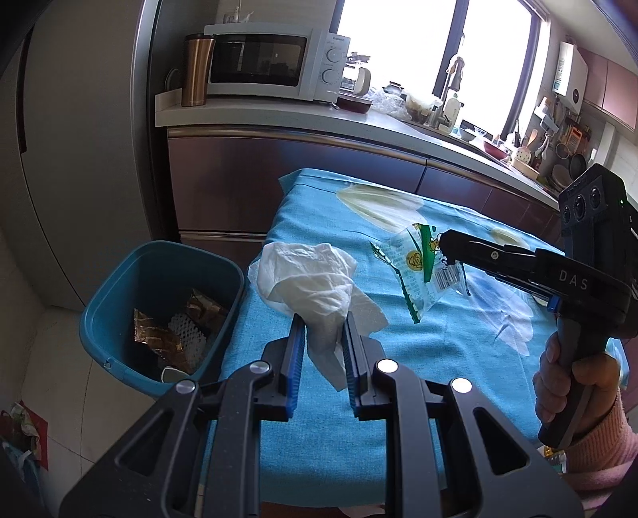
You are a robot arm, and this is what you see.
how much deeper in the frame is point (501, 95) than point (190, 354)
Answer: 710 millimeters.
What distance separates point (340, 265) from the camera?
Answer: 127 millimeters.
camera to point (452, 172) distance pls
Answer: 663 millimeters.
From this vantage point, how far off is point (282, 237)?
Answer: 276 millimeters.
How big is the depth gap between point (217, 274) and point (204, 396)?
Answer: 247 millimeters.
